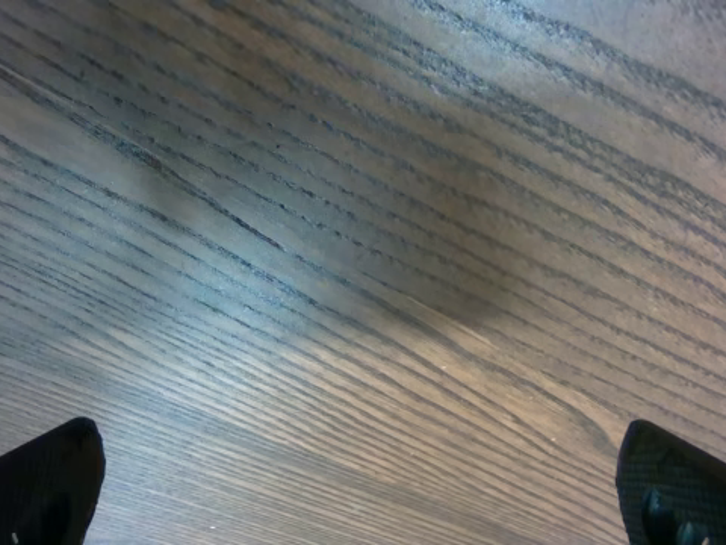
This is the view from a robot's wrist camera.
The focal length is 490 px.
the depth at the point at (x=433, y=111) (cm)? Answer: I'd estimate 10.2 centimetres.
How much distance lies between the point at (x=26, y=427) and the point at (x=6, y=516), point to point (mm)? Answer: It's about 106 millimetres.
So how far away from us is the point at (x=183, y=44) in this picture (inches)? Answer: 3.7 inches.
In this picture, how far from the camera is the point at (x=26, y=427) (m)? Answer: Somewhere near 0.156 metres.
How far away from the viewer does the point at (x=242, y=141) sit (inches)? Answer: I'd estimate 4.1 inches.
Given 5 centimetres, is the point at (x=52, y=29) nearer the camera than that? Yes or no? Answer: No
